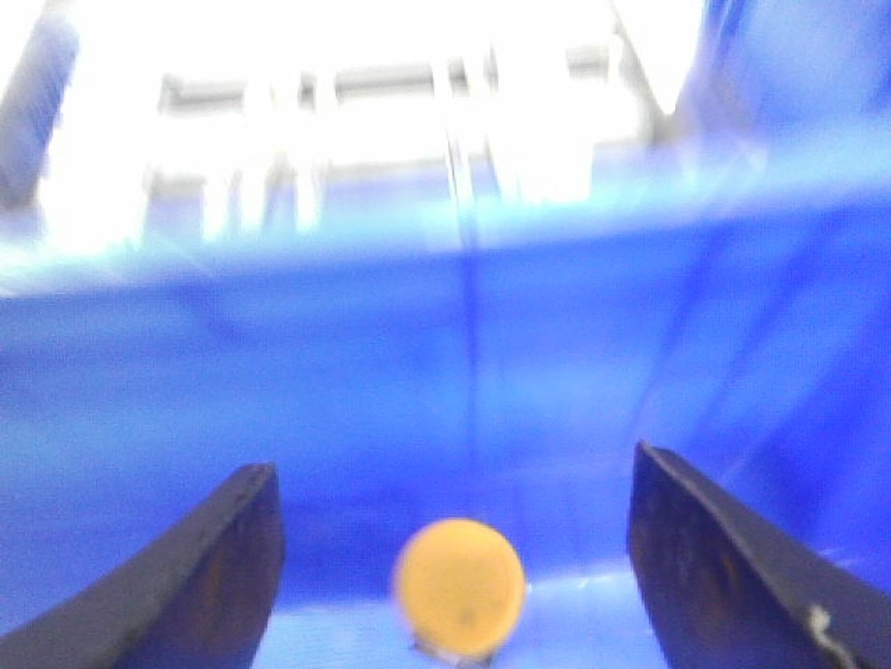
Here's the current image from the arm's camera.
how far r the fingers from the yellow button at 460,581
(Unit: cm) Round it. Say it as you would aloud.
Thirteen centimetres
